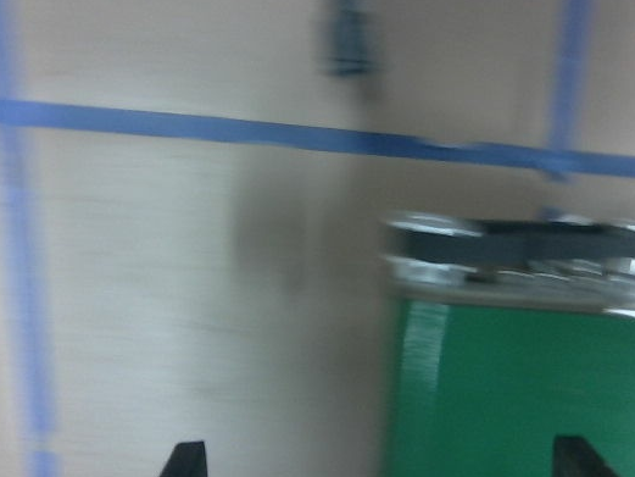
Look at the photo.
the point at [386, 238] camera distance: 10.4 in.
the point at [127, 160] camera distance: 9.6 in.
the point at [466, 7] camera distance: 9.5 in.
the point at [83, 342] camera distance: 10.3 in.
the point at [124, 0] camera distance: 9.0 in.
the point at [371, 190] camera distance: 10.1 in.
